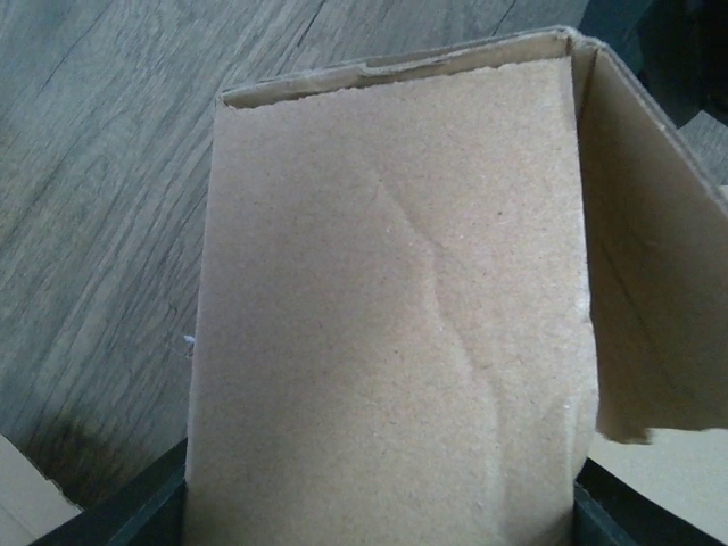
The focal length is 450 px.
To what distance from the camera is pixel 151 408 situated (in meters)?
0.257

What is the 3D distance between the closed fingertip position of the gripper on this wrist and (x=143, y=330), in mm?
215

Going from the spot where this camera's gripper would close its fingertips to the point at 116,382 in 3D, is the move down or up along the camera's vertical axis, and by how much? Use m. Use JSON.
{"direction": "down", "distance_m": 0.028}

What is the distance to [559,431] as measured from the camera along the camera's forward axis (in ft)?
0.199

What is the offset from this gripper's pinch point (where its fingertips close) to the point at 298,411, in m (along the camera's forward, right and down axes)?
(-0.030, -0.011, -0.015)

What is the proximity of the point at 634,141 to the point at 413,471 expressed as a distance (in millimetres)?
62

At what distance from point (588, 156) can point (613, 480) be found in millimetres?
54

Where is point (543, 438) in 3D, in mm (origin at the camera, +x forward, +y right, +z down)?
(61, 24, 22)

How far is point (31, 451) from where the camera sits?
0.263 meters

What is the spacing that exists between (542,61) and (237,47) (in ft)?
0.858

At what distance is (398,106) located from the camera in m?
0.071

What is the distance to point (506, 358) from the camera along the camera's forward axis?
6.3cm

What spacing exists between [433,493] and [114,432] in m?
0.259

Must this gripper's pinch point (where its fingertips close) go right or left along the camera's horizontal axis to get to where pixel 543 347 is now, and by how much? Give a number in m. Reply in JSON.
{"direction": "right", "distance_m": 0.024}

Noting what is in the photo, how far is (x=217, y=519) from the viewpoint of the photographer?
0.212 ft

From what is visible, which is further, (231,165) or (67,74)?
(67,74)

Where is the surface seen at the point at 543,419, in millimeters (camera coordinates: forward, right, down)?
(61, 24, 20)

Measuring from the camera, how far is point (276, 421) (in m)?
0.065

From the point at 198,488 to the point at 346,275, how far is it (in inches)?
1.52

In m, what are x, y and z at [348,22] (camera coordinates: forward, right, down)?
(0.271, -0.012, -0.156)

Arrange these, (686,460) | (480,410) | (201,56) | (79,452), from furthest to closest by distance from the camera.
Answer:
(201,56) > (79,452) > (686,460) > (480,410)

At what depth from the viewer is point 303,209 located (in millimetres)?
69

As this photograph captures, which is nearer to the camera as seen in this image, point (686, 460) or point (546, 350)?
point (546, 350)

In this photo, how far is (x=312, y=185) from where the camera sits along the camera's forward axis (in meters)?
0.070

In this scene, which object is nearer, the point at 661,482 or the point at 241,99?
the point at 241,99

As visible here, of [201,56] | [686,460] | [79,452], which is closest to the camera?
[686,460]
